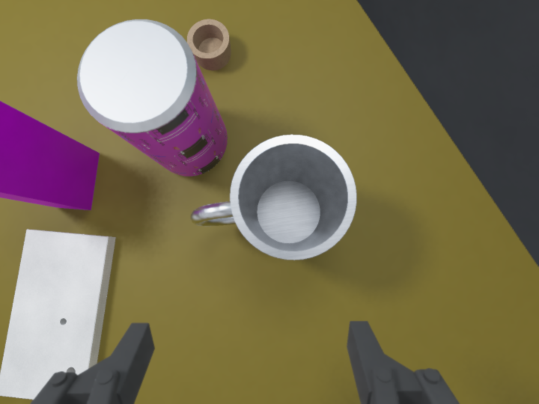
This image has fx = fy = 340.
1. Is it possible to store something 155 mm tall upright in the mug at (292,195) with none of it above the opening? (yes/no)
No
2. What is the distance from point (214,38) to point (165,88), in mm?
157
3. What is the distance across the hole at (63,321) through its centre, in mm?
6
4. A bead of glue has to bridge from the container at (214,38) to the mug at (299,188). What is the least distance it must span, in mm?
112
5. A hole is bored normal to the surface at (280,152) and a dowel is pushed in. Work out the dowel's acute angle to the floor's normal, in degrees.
88
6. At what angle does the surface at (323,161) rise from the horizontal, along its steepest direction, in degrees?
88
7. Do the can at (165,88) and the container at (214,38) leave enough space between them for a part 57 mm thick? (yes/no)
No
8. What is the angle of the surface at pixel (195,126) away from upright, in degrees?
0
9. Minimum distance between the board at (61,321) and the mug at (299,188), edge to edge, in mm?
87
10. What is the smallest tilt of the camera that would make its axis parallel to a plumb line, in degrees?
8
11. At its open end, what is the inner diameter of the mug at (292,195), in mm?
64
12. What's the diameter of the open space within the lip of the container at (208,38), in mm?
26
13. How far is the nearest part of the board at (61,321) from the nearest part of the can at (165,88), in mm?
73
